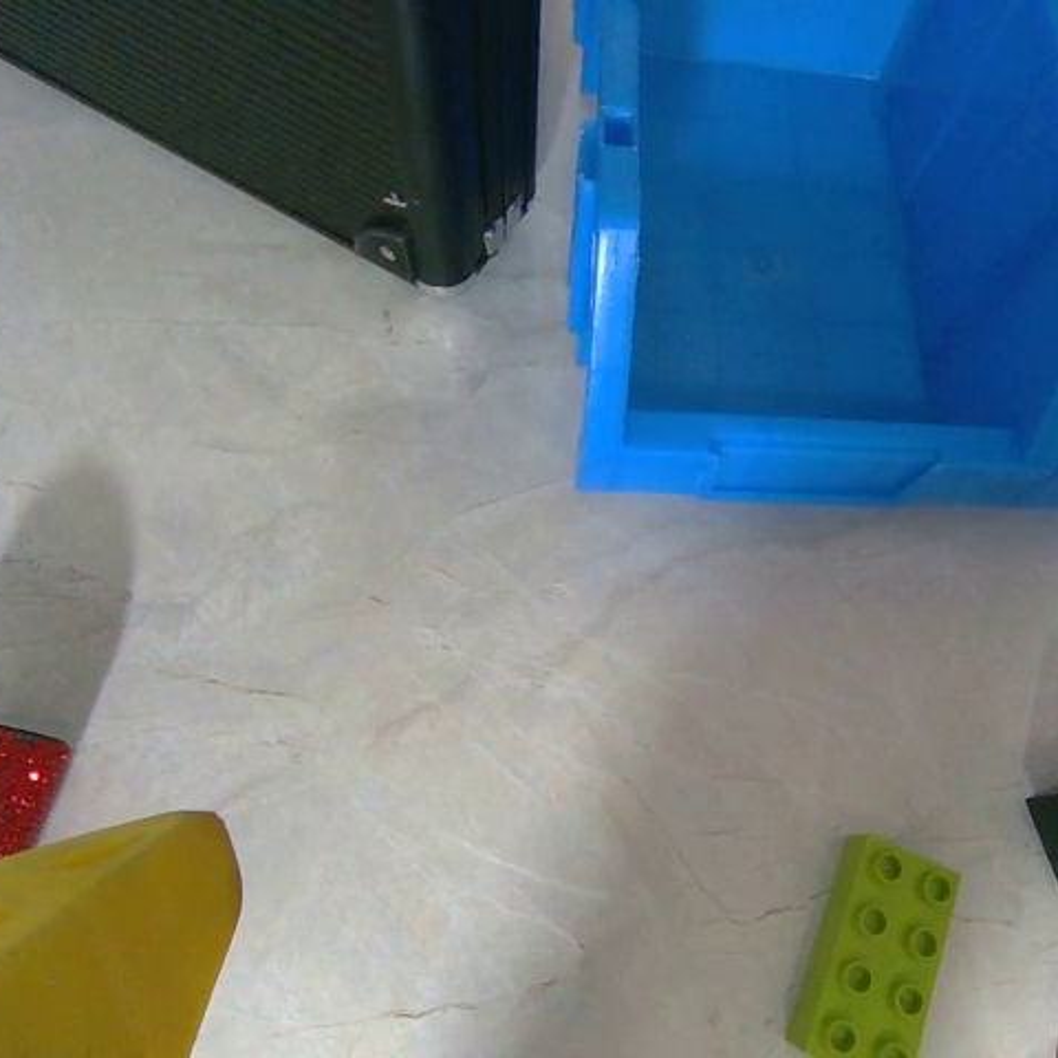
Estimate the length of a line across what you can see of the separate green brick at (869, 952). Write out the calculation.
True size ≈ 3.6 cm
Edge pixels: (817, 939), (938, 969)
Apparent size = sqrt((938 - 817)^2 + (969 - 939)^2) = 125 px
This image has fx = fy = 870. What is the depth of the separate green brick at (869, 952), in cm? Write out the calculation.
Distance = focal length * true size / apparent size = 870 * 3.6 / 125 = 25.1 cm
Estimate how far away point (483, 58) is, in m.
0.233
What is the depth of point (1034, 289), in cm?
27.1
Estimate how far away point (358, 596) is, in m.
0.283
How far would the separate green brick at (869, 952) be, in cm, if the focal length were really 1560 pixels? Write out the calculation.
Distance = focal length * true size / apparent size = 1560 * 3.6 / 125 = 44.9 cm
